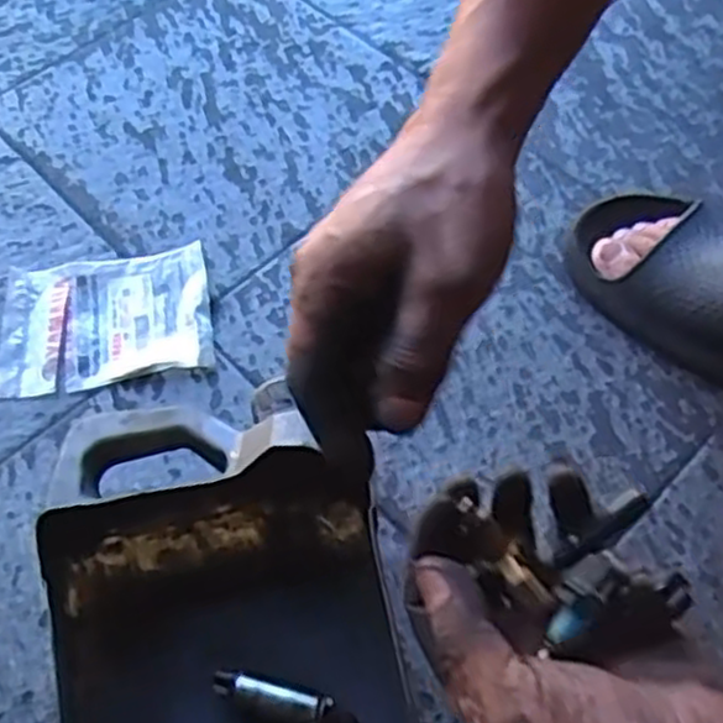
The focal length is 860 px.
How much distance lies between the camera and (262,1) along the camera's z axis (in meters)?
0.764

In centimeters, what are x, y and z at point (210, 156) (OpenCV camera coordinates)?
(-12.2, -16.6, 67.1)

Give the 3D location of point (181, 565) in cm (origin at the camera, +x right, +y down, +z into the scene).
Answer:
(-10.8, 11.8, 51.9)

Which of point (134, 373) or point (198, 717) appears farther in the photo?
point (134, 373)

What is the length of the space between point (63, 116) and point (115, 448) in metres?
0.350

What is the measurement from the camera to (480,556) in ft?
1.237

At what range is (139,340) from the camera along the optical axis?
1.949 feet

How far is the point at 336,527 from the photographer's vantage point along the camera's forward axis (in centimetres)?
52.8

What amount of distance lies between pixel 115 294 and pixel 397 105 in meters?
0.280

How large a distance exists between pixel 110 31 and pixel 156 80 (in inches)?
3.23

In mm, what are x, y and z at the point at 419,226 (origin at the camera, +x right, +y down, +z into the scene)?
(20, -48, 302)

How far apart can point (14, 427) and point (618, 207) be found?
0.447 m

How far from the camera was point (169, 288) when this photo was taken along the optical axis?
2.009 ft

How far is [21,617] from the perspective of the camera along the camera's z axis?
0.505 meters

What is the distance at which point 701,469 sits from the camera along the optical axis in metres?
0.563

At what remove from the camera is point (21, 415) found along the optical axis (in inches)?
22.20

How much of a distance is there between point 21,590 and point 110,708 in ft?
0.309

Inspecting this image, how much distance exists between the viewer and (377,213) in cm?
30.5

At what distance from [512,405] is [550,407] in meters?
0.025
